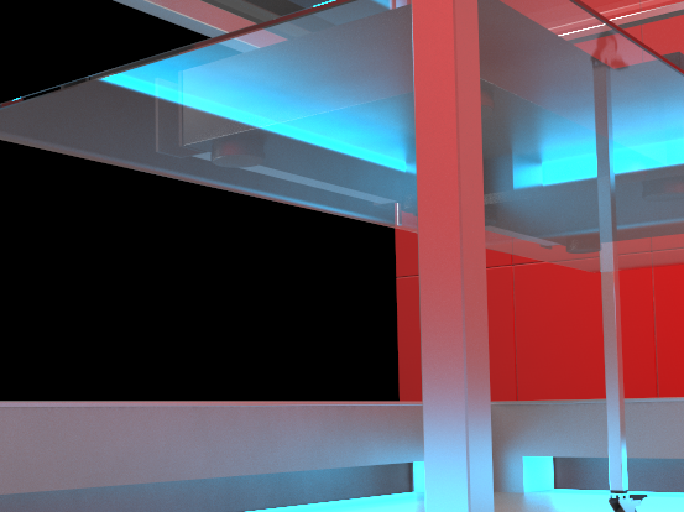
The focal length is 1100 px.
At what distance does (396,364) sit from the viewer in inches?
167

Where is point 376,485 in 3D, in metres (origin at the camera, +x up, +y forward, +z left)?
(-0.63, 2.98, -0.09)

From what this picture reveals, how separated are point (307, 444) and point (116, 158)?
1.46 meters

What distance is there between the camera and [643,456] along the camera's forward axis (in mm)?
2859

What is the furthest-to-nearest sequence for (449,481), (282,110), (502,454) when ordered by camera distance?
(502,454), (282,110), (449,481)

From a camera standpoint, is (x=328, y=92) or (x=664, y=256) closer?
(x=328, y=92)

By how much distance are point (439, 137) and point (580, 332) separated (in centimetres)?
340

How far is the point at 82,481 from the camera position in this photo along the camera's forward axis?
1.88m

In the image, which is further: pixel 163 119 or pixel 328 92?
pixel 163 119

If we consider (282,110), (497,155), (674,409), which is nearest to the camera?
(282,110)

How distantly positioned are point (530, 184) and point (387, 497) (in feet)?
5.92

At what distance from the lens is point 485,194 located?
1.30 meters

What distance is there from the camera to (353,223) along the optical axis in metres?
4.10

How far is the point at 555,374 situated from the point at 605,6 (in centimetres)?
270

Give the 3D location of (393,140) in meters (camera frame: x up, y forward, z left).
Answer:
(0.11, 1.03, -0.05)

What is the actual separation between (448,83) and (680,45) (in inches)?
39.3

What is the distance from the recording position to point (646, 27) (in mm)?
1387

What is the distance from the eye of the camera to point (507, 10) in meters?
0.72

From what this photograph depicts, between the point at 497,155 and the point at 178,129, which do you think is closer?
the point at 178,129

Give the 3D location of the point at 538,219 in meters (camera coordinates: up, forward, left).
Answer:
(0.05, 1.48, -0.26)

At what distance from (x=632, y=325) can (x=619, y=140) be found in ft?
9.16

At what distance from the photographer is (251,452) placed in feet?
7.44

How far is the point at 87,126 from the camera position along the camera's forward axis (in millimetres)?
948
